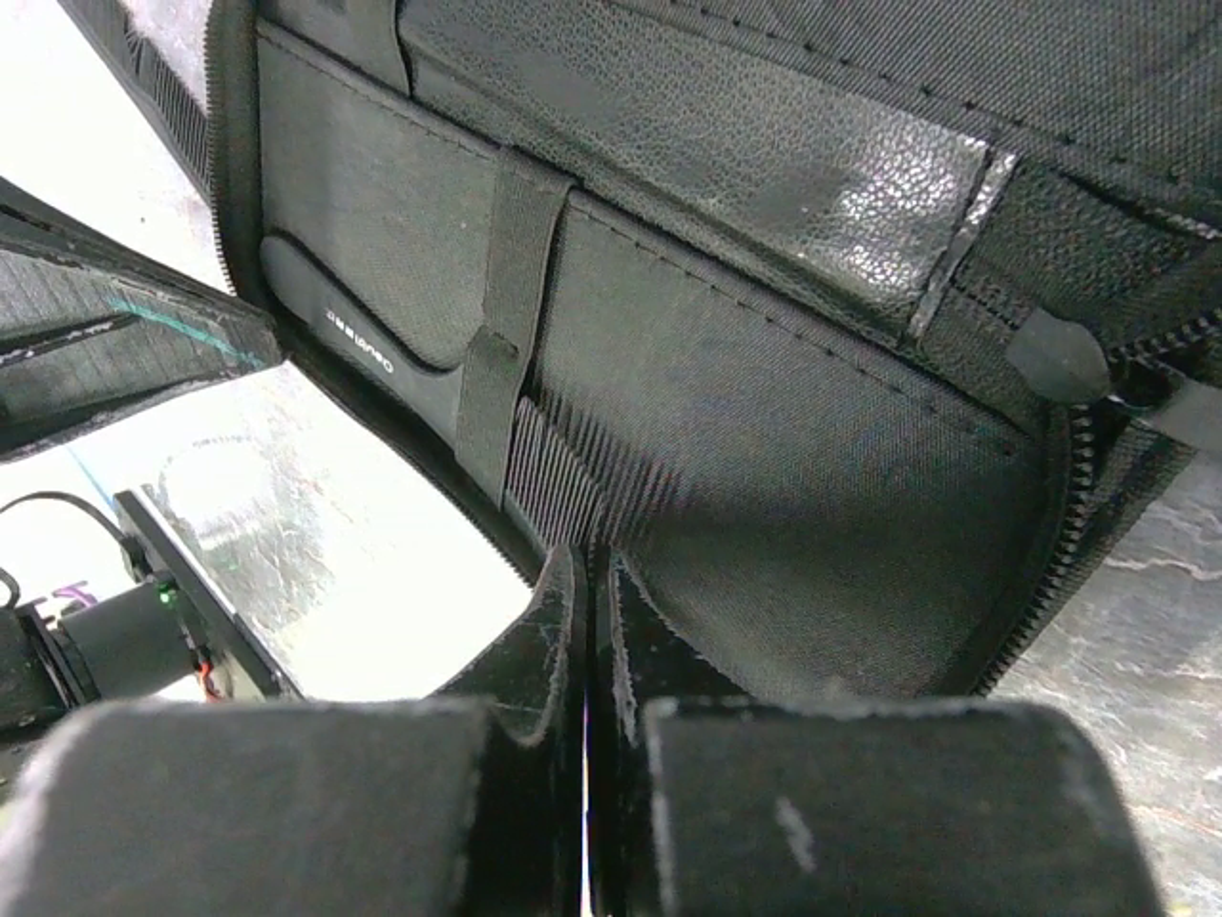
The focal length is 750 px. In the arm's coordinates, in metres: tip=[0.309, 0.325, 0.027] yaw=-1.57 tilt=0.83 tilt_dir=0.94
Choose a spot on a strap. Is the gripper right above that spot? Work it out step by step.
Strap: at (531, 191)
Where the gripper would land: (633, 543)
Error right in the picture ~ -0.025 m
Error up in the picture ~ 0.069 m
Picture right, in the arm's axes = (cos(yaw), sin(yaw)) = (cos(-1.57), sin(-1.57)) = (0.001, -1.000)
Picture up, in the arm's axes = (-sin(yaw), cos(yaw)) = (1.000, 0.001)
Move = error right * picture right + error up * picture up = -0.025 * (0.001, -1.000) + 0.069 * (1.000, 0.001) = (0.069, 0.025) m
New position = tip + move = (0.309, 0.325) + (0.069, 0.025) = (0.378, 0.350) m
Distance to move = sqrt(0.069**2 + 0.025**2) = 0.073 m
Lined up (within 0.02 m)? 0.073 >= 0.02, so no
